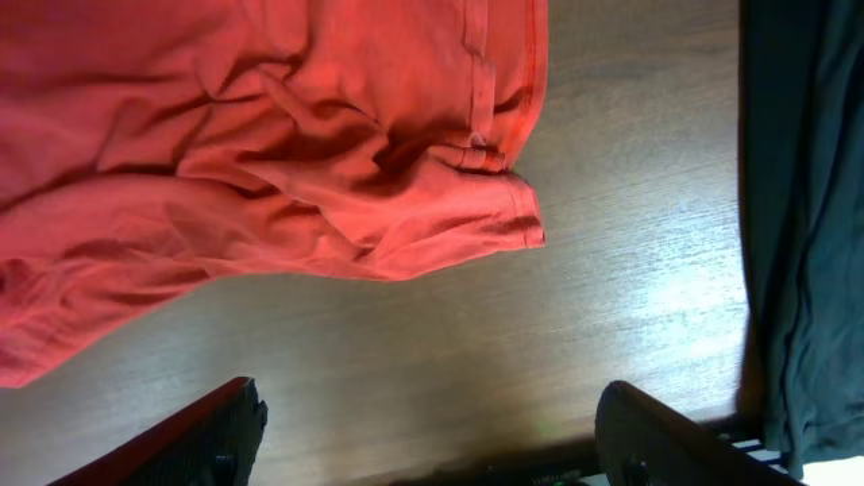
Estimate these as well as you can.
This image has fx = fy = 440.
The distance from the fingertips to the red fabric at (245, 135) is 26.8 centimetres.
